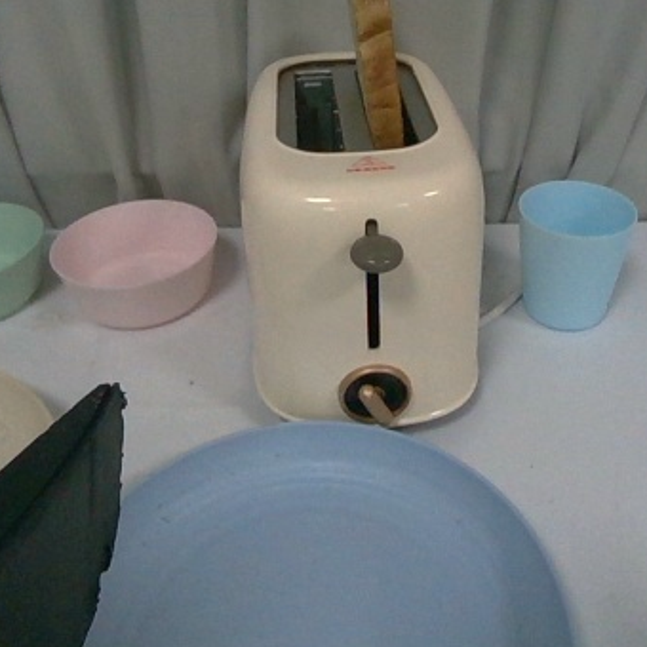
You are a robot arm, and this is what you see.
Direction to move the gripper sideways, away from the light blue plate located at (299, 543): right.
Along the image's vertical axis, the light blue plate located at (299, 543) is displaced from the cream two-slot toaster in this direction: down.
